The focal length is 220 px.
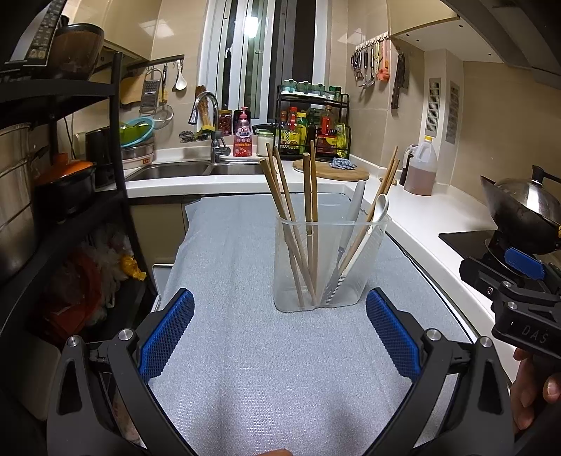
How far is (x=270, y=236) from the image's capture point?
1.639ft

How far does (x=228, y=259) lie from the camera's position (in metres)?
0.412

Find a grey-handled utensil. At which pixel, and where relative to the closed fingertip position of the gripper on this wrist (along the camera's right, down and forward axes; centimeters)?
(353, 218), offset (9.5, -4.7, 14.2)

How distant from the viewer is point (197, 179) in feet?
2.342

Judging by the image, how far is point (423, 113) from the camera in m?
0.747

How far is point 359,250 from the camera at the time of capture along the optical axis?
0.281m

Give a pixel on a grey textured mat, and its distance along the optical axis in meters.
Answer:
(266, 358), 0.234 meters

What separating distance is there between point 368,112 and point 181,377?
1152 mm

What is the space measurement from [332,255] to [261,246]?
0.701ft

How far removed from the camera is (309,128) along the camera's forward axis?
110.7 centimetres

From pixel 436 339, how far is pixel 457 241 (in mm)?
512

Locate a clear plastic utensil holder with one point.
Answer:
[331, 262]

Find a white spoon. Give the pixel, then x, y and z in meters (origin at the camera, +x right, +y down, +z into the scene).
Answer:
(376, 218), at (0.129, -0.013, 0.270)

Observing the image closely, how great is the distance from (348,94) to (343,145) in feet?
1.073

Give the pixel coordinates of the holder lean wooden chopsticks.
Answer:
(307,199)

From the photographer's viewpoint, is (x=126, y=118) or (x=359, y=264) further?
(x=126, y=118)

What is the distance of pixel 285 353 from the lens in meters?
0.243

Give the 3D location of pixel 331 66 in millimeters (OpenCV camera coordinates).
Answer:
(306, -982, 1010)

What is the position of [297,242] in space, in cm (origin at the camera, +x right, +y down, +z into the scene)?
(2.0, 1.7, 25.7)

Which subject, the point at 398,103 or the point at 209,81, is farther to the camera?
the point at 209,81

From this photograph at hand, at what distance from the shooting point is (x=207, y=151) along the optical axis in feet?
3.763
